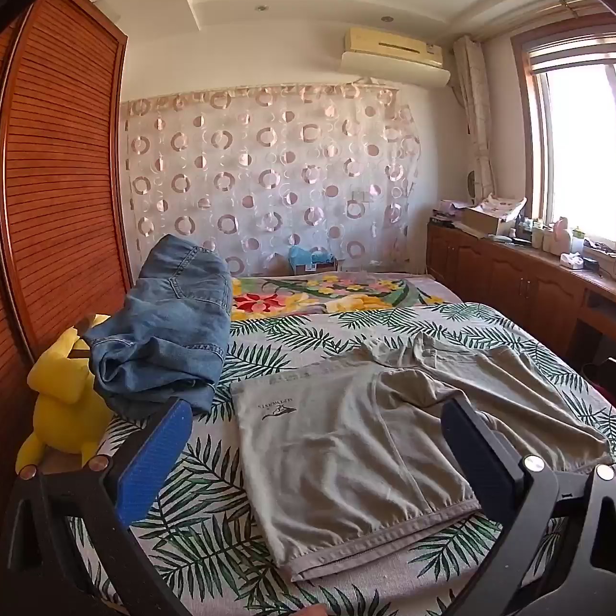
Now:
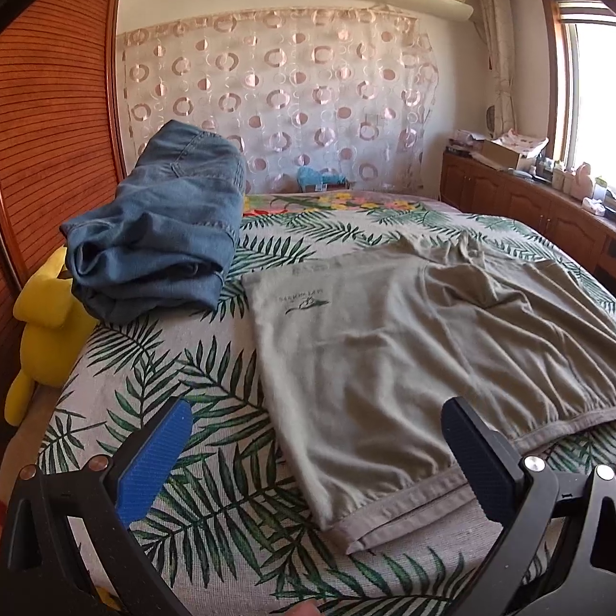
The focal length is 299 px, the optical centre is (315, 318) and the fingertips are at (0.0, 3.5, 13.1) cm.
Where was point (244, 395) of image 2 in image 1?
[230, 480]
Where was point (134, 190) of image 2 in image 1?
[141, 307]
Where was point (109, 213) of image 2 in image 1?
[123, 329]
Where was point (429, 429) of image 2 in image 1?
[360, 506]
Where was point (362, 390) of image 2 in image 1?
[313, 480]
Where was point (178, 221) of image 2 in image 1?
[178, 345]
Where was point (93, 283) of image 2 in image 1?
[114, 389]
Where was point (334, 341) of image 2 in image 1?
[297, 442]
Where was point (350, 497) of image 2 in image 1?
[297, 548]
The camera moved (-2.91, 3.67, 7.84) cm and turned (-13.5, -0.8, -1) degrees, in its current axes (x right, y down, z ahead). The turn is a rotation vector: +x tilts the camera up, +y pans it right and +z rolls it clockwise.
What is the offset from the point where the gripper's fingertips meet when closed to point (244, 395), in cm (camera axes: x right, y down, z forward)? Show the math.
Same point in image 1: (230, 480)
Lens distortion: too large to triangulate
Depth by eye: about 18.0 cm
Right of the camera: about -4.5 cm
Down from the camera: about 4.9 cm
Offset = (right, down, depth) - fingertips = (-4.5, 4.9, 18.0) - (0.0, 3.5, 13.1) = (-4.5, 1.4, 4.9) cm
Between the fingers? no
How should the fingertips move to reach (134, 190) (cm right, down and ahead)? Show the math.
Same point in image 1: (141, 307)
Lens distortion: too large to triangulate
Depth by eye: about 23.3 cm
Right of the camera: about -17.8 cm
Down from the camera: about -12.6 cm
Offset = (right, down, depth) - fingertips = (-17.8, -12.6, 23.3) - (0.0, 3.5, 13.1) = (-17.8, -16.1, 10.2) cm
Between the fingers? no
